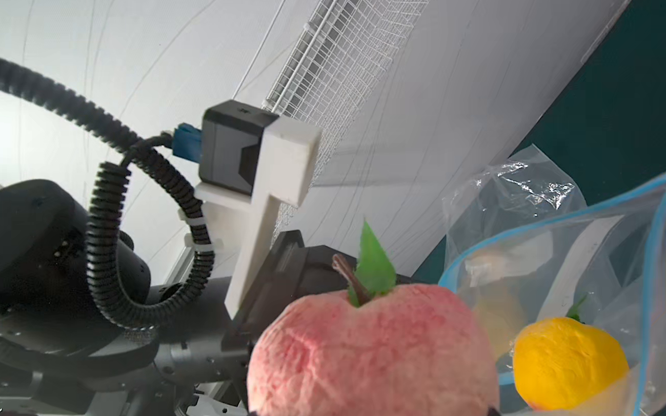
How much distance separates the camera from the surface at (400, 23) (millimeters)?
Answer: About 529 millimeters from the camera.
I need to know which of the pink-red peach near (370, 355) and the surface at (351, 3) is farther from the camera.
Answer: The surface at (351, 3) lies farther out.
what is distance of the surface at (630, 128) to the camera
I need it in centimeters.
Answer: Approximately 45.5 centimeters.
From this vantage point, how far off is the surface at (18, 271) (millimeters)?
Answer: I'd say 159 millimeters.
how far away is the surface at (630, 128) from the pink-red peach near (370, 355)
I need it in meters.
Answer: Somewhere around 0.572 meters.
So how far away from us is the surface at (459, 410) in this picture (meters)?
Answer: 0.075 meters.
